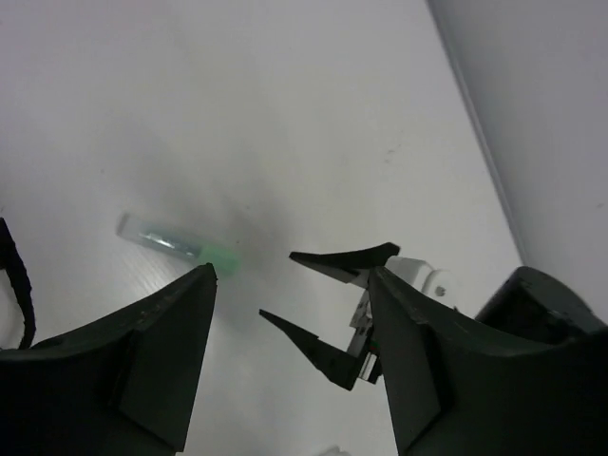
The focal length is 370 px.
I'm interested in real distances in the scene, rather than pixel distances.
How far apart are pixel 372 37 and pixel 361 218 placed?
0.808 ft

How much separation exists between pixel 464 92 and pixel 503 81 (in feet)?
0.310

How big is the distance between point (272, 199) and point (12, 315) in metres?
0.252

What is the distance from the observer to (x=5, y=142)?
11.30 inches

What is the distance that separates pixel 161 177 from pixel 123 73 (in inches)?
3.81

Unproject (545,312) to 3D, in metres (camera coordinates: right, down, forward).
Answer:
(0.140, 0.049, 0.217)

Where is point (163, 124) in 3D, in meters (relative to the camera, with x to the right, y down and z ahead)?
(-0.137, -0.098, 0.353)

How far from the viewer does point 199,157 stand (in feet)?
1.223

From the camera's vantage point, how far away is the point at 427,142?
22.41 inches

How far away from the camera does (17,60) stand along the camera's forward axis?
29.1 cm

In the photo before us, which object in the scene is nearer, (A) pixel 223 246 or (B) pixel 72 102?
(B) pixel 72 102

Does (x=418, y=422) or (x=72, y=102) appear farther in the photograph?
(x=72, y=102)

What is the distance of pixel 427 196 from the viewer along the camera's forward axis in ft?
1.868

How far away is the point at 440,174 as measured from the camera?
588 mm

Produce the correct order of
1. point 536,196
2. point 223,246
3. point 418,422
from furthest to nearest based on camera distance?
1. point 536,196
2. point 223,246
3. point 418,422

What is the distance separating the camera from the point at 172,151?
0.358 meters

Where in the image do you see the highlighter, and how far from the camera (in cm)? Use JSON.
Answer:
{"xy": [180, 245], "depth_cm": 36.3}

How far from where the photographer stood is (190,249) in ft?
1.211
